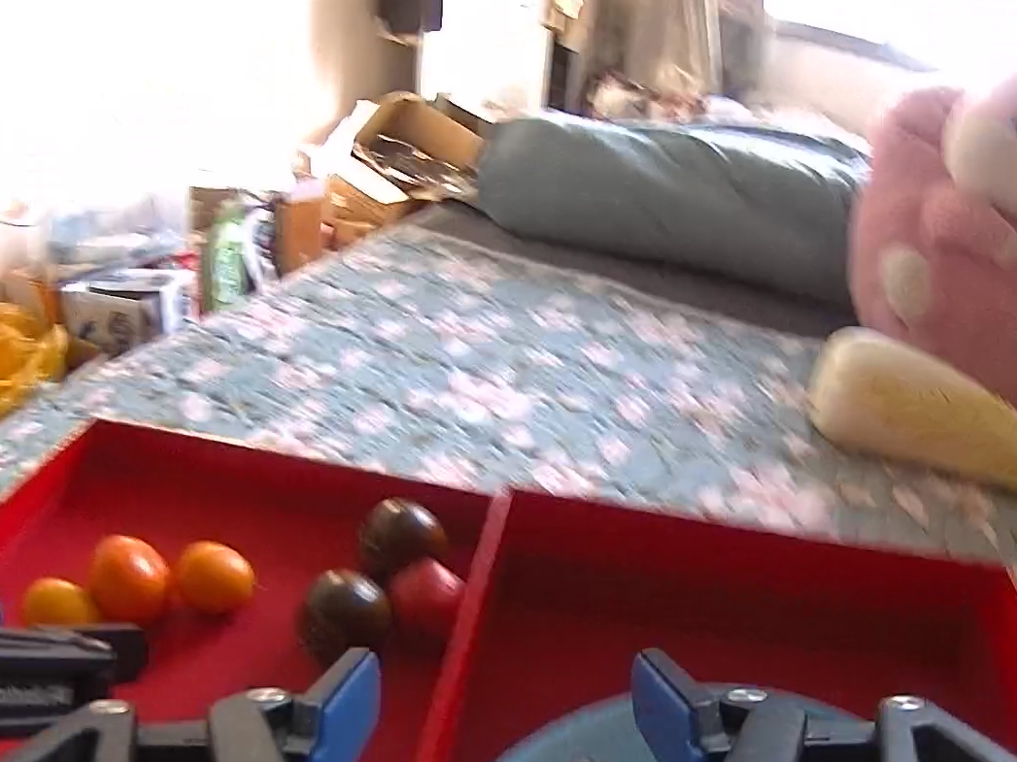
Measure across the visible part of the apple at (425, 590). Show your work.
True size ≈ 3.3 cm
Edge pixels: (410, 634), (436, 560)
Apparent size = √((436 − 410)² + (634 − 560)²) = 78 px
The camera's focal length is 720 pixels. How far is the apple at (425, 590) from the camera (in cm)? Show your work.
Depth = focal length × true size / apparent size = 720 × 3.3 / 78 = 30.5 cm
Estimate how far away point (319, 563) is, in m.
0.33
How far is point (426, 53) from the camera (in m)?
2.00
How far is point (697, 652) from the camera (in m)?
0.30
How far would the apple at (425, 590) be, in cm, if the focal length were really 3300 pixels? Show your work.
Depth = focal length × true size / apparent size = 3300 × 3.3 / 78 = 139.6 cm
